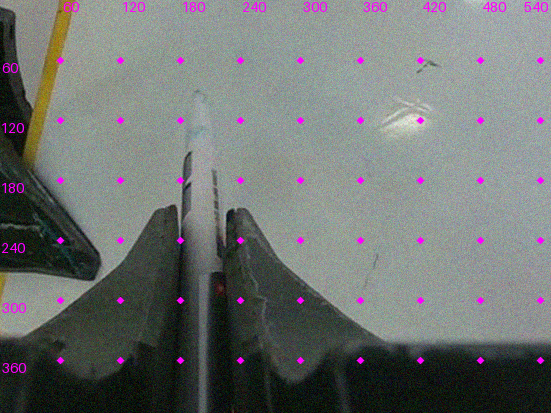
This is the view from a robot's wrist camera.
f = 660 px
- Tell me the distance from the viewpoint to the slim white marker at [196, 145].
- Around 6.7 inches.
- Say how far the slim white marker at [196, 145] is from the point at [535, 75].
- Around 4.8 inches.
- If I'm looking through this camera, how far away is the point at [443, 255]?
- Around 10.1 inches.
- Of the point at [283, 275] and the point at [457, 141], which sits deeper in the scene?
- The point at [457, 141].
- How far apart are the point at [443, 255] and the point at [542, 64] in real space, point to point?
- Around 3.1 inches.
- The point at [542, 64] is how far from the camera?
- Around 8.7 inches.
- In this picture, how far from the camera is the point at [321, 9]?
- Around 9.2 inches.
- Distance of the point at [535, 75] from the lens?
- Around 8.7 inches.
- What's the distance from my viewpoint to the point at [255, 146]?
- Around 10.3 inches.
